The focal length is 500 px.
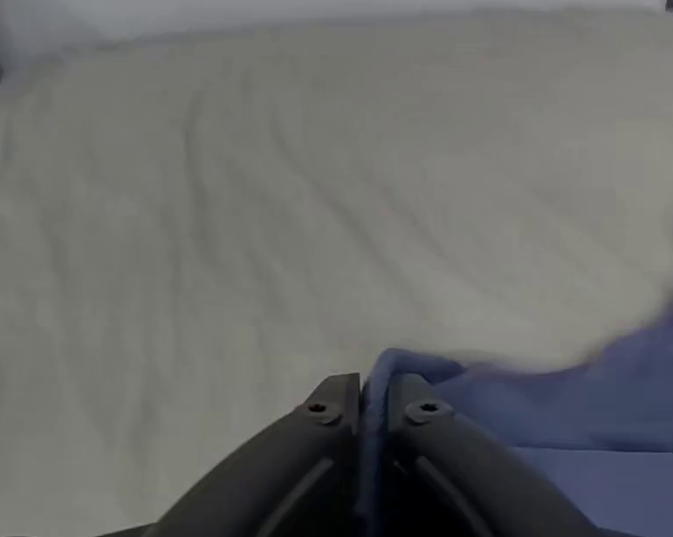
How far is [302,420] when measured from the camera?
0.327 feet

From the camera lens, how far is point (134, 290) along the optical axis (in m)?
0.415

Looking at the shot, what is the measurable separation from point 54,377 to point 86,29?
108.4 centimetres

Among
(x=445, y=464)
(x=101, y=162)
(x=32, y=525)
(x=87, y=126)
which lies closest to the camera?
(x=445, y=464)

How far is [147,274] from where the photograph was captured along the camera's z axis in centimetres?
42.7

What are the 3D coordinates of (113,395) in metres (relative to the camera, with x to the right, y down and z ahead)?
(-0.162, 0.099, 0.340)

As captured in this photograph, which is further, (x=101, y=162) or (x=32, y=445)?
(x=101, y=162)

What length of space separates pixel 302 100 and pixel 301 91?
3.0 cm

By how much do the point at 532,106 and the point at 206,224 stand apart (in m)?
0.419

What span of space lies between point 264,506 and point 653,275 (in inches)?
15.36

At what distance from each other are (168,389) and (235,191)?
9.15 inches

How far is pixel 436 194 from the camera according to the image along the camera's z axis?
463 millimetres

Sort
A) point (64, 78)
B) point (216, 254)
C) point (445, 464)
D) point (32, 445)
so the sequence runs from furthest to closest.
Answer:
point (64, 78) → point (216, 254) → point (32, 445) → point (445, 464)

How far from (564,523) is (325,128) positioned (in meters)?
0.562

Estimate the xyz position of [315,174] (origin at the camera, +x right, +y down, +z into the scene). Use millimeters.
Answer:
(-22, -97, 510)

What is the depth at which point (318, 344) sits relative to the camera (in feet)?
1.176

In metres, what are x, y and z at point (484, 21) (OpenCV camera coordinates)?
(0.290, -0.474, 0.848)

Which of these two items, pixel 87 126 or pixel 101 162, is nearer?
pixel 101 162

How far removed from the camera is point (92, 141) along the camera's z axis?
0.625 m

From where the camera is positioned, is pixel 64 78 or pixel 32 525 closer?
pixel 32 525

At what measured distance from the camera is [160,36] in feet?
3.361

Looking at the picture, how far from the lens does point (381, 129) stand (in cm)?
56.4

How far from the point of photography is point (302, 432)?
9.4 cm
